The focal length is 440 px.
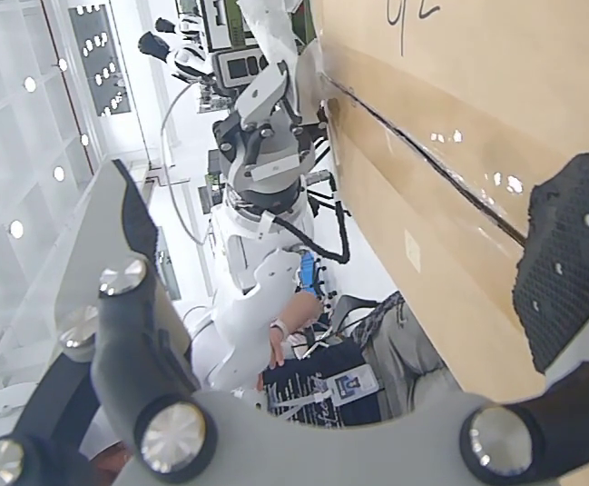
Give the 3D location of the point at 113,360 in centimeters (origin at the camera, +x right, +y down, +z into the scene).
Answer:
(-2.9, 1.8, 7.9)

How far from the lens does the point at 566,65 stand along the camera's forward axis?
0.296 feet

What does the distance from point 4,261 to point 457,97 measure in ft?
20.805

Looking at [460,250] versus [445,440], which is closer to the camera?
[445,440]

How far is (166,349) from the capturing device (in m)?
0.084

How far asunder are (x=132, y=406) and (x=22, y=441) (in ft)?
0.064

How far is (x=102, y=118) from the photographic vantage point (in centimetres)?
651.4

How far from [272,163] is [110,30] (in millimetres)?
6842

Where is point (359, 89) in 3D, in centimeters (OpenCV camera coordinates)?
(3.7, -9.1, 24.9)

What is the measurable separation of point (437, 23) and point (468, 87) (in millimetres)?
30

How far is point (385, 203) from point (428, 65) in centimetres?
11.6

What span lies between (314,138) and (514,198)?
22.4 cm

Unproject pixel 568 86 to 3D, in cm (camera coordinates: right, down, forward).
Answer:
(6.7, -3.7, 9.2)

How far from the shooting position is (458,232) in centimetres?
17.8

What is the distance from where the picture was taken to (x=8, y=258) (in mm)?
5547

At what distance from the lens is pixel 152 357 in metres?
0.079

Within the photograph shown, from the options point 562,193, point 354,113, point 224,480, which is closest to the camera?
point 224,480

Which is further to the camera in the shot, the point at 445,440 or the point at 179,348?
the point at 179,348

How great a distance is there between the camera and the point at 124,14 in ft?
18.854

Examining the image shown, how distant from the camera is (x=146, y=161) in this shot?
259.71 inches

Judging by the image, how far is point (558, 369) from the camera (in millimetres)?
80

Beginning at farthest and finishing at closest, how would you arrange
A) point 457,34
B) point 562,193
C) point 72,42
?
point 72,42 → point 457,34 → point 562,193

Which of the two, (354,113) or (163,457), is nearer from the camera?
(163,457)
